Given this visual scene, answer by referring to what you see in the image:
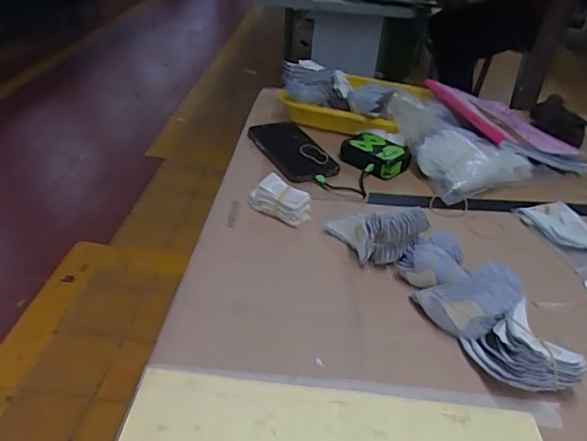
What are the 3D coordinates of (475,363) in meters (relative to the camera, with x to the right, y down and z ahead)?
(0.160, 0.126, 0.436)

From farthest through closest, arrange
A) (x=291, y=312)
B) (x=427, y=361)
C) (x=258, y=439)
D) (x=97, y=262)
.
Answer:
(x=97, y=262)
(x=291, y=312)
(x=427, y=361)
(x=258, y=439)

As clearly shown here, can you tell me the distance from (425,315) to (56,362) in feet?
3.60

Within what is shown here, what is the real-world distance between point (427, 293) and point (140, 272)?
1188mm

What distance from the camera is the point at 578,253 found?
57.9 cm

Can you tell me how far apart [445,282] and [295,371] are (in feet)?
0.57

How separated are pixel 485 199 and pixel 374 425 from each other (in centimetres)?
37.9

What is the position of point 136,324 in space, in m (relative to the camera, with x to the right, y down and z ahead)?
(-0.427, 0.282, 1.345)

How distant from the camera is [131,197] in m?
1.92

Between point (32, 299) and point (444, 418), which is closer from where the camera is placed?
point (444, 418)

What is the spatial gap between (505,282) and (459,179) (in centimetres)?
23.6

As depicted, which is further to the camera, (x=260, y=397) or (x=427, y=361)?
(x=427, y=361)

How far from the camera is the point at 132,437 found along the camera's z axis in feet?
1.18

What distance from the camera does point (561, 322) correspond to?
19.67 inches

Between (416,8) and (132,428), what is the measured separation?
1637 mm

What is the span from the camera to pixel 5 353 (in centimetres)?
125.1

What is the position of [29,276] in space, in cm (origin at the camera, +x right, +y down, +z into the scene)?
(-81.1, 17.1, 151.4)

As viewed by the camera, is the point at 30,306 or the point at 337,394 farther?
the point at 30,306

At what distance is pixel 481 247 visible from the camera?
600 millimetres

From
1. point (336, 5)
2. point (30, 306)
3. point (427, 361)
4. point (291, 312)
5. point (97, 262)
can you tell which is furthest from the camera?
point (336, 5)

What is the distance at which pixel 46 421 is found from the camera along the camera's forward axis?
113.7cm

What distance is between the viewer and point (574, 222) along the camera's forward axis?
0.60 meters

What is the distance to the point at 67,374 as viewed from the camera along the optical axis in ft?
4.04
